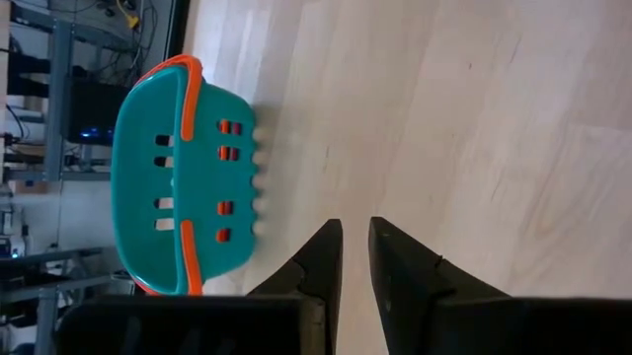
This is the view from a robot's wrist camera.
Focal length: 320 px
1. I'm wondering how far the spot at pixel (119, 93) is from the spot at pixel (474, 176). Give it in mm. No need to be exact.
3009
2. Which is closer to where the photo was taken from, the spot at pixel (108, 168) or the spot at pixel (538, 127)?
spot at pixel (538, 127)
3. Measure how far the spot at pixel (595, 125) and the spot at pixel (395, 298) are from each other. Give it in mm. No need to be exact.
172
